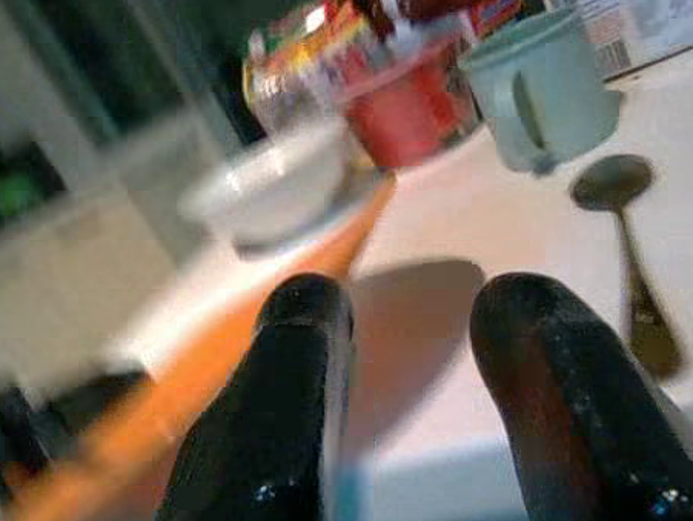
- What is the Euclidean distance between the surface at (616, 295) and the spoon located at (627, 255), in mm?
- about 28 millimeters
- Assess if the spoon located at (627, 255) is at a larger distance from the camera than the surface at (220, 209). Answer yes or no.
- no
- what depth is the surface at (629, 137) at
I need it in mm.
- about 376 millimeters
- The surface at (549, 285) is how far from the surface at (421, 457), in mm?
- about 144 millimeters
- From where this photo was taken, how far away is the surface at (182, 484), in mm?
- about 62 millimeters
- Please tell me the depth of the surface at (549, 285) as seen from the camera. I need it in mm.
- about 91 millimeters
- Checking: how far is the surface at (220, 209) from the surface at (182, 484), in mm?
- about 438 millimeters
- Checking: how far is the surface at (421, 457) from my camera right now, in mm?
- about 218 millimeters
